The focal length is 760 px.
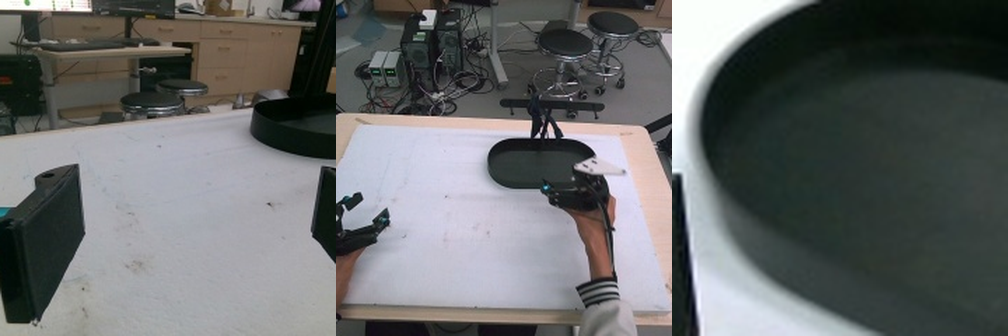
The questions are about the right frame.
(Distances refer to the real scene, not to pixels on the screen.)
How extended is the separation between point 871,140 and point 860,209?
3.7 cm

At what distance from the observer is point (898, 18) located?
322 mm

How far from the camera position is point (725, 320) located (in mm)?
235

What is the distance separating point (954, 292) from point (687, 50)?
0.585 ft

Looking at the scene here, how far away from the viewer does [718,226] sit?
0.264 m

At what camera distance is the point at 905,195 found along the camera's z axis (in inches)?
10.51

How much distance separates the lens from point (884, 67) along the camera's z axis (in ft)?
1.059

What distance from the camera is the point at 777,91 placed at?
12.26 inches

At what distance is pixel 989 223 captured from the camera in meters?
0.253

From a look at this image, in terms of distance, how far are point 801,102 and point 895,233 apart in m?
0.082

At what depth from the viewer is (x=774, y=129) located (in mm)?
300

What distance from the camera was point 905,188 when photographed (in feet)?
0.882

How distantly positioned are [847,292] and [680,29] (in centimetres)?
19.2

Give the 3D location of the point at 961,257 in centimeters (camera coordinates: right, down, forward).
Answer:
(4.0, 2.9, 24.3)

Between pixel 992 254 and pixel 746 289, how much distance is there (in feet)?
0.263

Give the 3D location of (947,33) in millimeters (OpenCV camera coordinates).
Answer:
(47, -58, 325)

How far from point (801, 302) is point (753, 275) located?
0.068ft

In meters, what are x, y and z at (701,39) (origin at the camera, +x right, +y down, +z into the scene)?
(-0.062, -0.058, 0.351)
